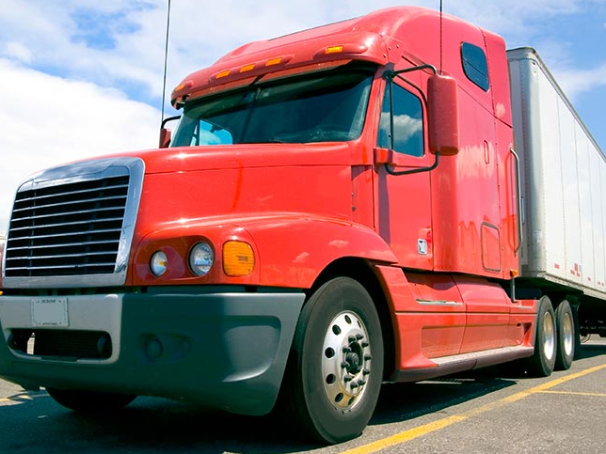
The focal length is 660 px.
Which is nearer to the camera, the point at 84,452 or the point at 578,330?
the point at 84,452

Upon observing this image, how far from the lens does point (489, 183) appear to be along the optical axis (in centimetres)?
701

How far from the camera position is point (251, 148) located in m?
4.33

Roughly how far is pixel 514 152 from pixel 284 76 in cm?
403

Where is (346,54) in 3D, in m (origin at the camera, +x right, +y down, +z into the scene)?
(0.33, -1.28, 4.91)

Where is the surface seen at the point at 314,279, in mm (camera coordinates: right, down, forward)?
(71, 314, 3942)

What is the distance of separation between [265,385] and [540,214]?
594 cm

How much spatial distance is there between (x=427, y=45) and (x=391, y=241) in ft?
6.68

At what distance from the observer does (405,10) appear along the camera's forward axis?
19.0 feet

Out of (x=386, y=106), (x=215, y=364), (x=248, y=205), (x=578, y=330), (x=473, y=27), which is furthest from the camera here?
(x=578, y=330)

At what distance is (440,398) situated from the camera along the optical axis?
6.45 metres

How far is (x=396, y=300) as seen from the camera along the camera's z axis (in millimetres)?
4677

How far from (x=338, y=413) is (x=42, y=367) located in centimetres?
179

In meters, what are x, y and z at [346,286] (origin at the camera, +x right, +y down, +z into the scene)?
(0.28, 0.38, 4.21)

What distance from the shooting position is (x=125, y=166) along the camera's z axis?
12.8 ft

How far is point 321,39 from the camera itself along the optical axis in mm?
5230

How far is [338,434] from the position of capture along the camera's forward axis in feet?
13.3

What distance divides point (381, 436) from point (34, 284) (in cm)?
243

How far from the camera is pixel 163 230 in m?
3.66

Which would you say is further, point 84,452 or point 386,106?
point 386,106

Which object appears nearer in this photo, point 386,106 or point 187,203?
point 187,203

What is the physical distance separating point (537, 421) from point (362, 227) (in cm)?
207

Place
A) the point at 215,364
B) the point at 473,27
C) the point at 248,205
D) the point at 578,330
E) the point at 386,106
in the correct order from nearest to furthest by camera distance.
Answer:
the point at 215,364 < the point at 248,205 < the point at 386,106 < the point at 473,27 < the point at 578,330
